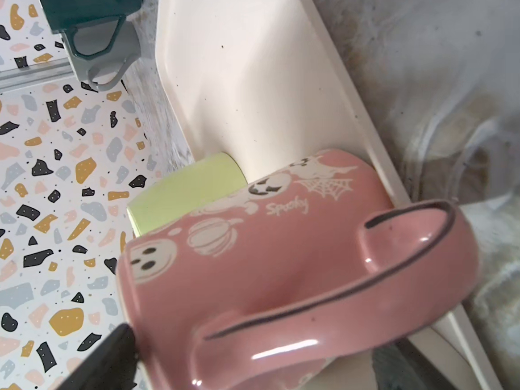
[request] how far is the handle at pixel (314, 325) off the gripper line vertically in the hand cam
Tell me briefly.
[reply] Just 24 mm up.
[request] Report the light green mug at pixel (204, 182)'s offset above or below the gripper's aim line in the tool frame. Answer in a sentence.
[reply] You'd move 51 mm down.
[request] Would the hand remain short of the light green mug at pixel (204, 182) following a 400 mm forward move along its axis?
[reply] No
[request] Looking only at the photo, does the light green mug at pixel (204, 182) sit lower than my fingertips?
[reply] No.
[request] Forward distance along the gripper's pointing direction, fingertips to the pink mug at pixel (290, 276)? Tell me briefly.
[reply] 12 mm from the fingertips.
